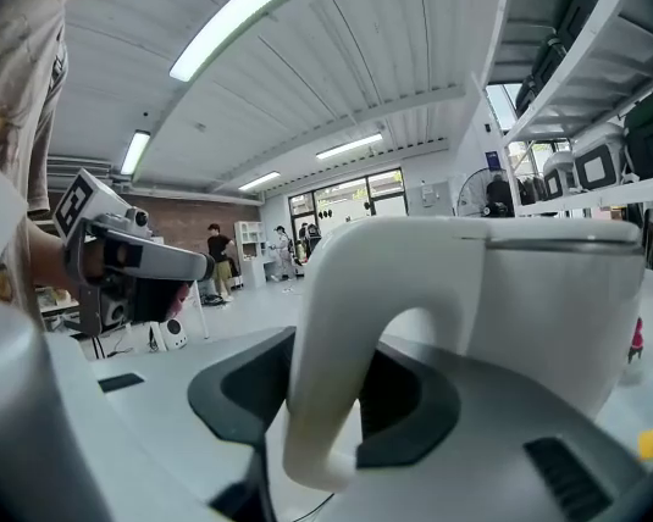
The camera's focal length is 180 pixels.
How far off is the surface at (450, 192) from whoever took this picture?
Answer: I'd say 3.15m.
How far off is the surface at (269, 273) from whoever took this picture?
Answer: I'd say 5.36m.
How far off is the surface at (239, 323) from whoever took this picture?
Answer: I'd say 2.51m.
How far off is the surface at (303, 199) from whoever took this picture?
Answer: I'd say 4.79m.
